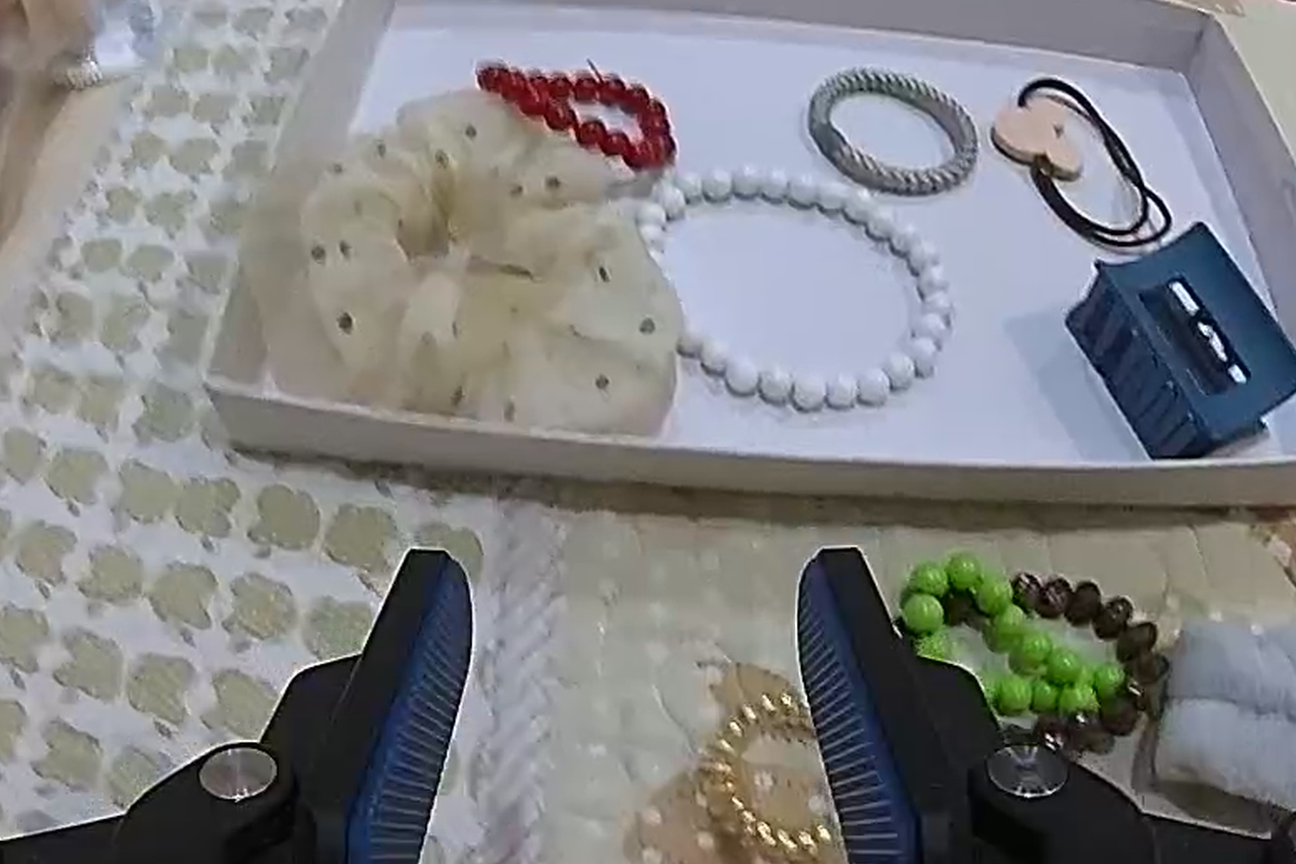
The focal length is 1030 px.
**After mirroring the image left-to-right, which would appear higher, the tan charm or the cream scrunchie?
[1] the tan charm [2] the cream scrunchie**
[1]

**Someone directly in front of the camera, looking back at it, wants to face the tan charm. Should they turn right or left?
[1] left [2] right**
[1]

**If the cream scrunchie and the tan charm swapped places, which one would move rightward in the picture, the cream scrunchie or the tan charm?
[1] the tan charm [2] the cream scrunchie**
[2]

